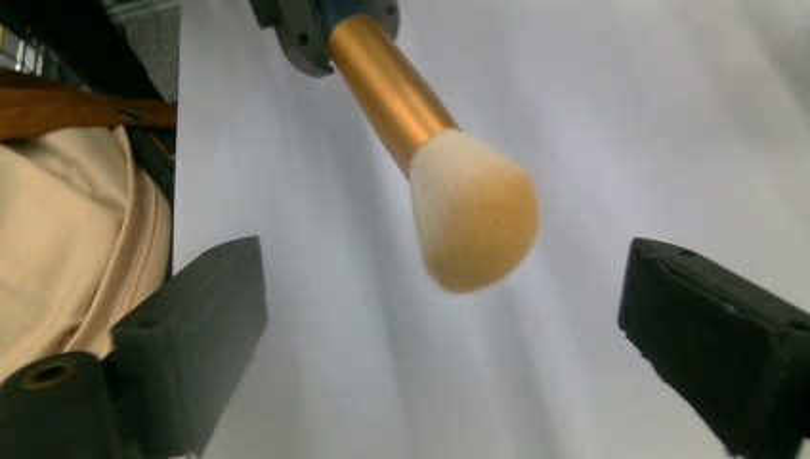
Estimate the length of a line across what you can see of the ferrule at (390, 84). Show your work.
Real span: about 1.7 cm
Edge pixels: (361, 104), (414, 69)
Apparent span = sqrt((414 - 361)^2 + (104 - 69)^2) = 64 px
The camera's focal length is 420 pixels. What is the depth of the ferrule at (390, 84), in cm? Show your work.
Depth = focal length * real span / apparent span = 420 * 1.7 / 64 = 11.2 cm
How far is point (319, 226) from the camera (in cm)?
18.9
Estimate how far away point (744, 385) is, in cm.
6.4
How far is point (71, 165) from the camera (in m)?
0.25
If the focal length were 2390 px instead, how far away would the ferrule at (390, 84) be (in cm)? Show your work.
Depth = focal length * real span / apparent span = 2390 * 1.7 / 64 = 63.5 cm
